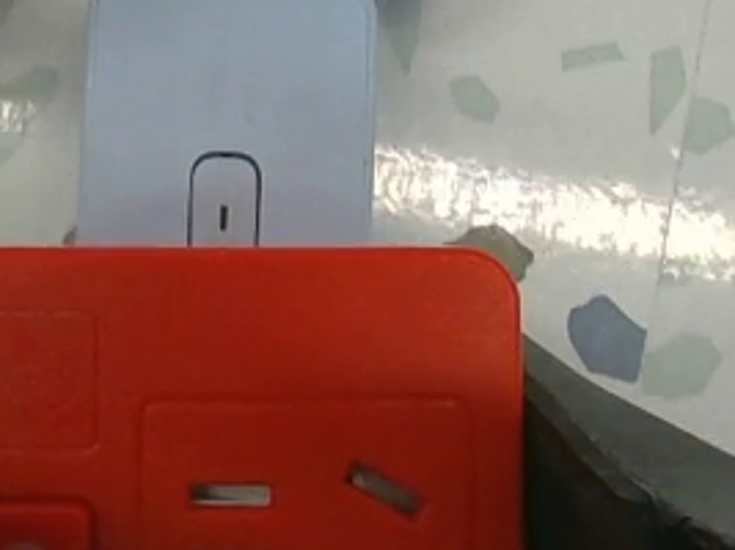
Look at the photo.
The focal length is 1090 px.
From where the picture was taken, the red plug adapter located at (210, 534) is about 9.9 cm away.
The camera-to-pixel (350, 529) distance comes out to 10.1 cm.
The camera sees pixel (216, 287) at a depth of 9.9 cm.
